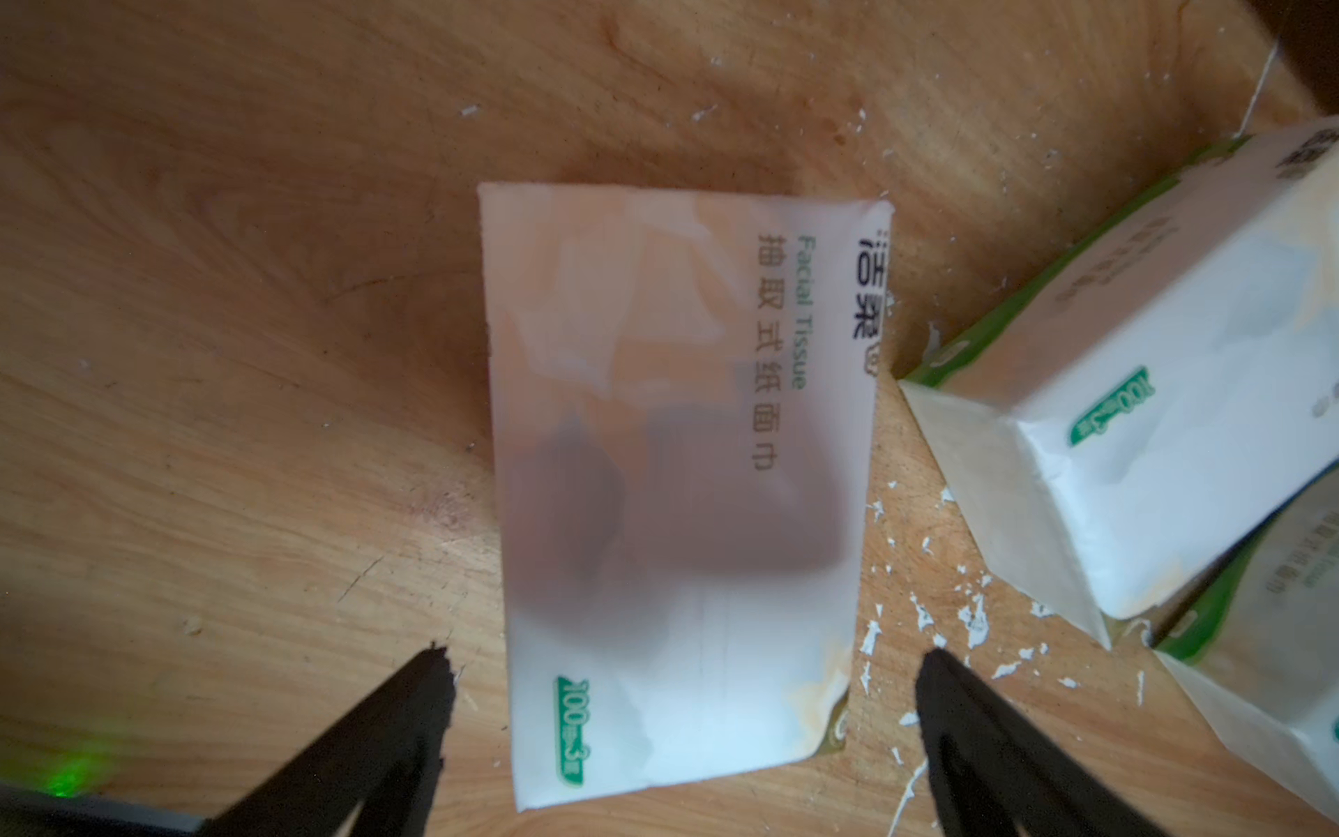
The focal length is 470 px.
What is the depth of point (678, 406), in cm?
9.5
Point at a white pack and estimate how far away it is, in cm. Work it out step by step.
Location: (681, 471)
Edge pixels: (685, 191), (718, 776)
Size in the image = sqrt((718 - 685)**2 + (776 - 191)**2) = 586 px
Physical size ~ 12.6 cm
Distance from the camera = focal length * physical size / size in the image = 470 * 12.6 / 586 = 10.1 cm
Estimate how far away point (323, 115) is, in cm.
12.0
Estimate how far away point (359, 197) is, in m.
0.12
